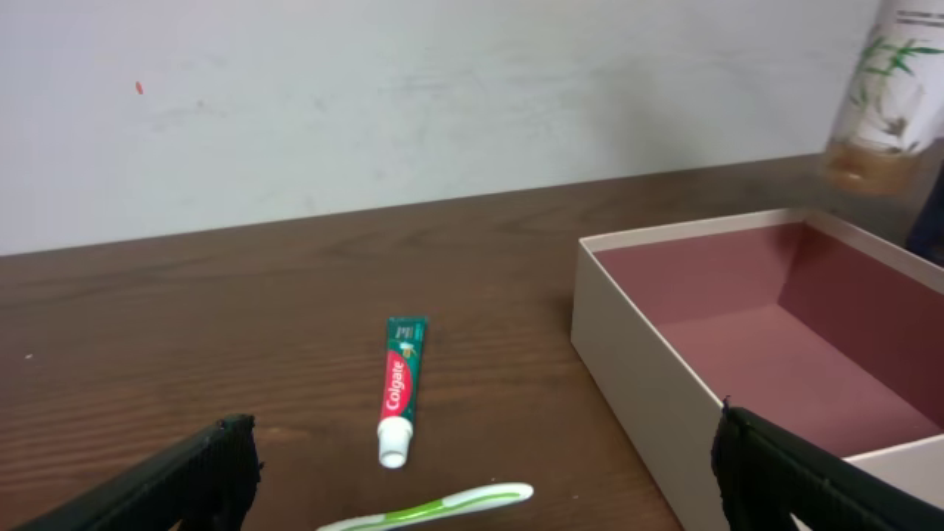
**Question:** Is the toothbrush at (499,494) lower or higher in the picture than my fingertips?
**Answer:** In the picture, the toothbrush at (499,494) appears lower than the fingertips.

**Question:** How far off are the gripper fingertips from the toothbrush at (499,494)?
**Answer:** The toothbrush at (499,494) is 18.9 centimeters away.

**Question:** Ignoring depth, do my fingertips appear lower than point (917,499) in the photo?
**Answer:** No.

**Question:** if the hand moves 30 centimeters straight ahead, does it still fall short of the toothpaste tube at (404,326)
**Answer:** No

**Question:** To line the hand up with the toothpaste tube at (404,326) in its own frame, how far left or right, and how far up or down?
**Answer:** Go 5.8 centimeters to the left and 14.2 centimeters down.

